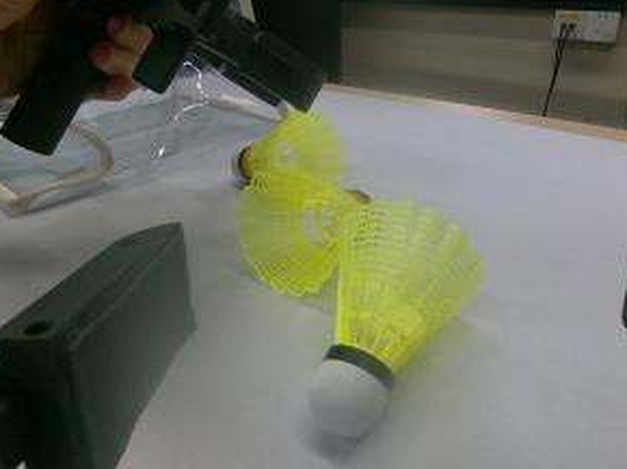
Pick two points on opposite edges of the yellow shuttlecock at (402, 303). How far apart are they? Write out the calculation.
Real size ≈ 7.5 cm
Opposite edges: (381, 415), (420, 209)
Size in the image = √((420 - 381)² + (415 - 209)²) = 210 px
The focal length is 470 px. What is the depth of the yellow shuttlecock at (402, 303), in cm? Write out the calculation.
Distance from the camera = focal length × real size / size in the image = 470 × 7.5 / 210 = 16.8 cm
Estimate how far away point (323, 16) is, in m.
1.397
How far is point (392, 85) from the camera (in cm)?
183.1
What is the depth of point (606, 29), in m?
1.325
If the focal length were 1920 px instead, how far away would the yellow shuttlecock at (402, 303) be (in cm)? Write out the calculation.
Distance from the camera = focal length × real size / size in the image = 1920 × 7.5 / 210 = 68.6 cm
